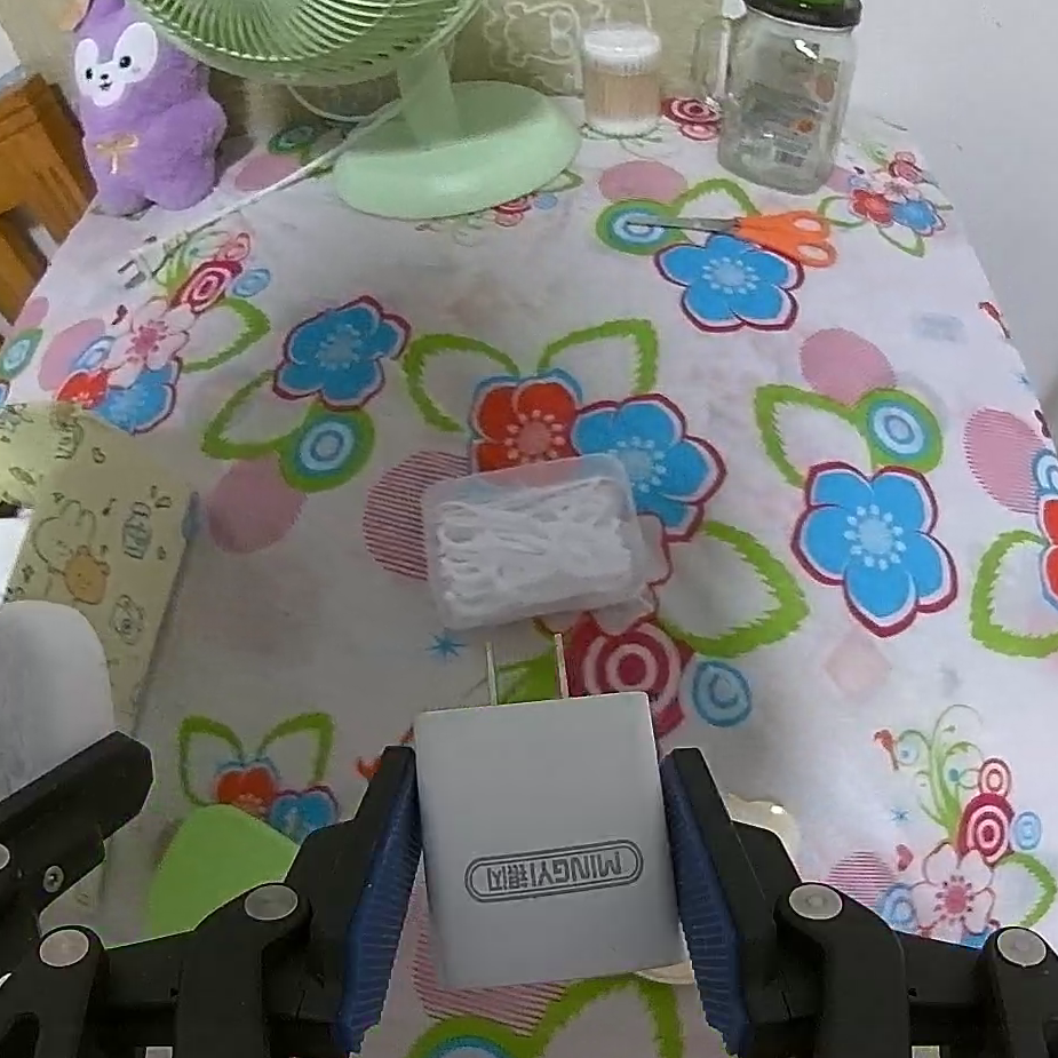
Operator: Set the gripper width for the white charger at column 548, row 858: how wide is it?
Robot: It measures about 38mm.
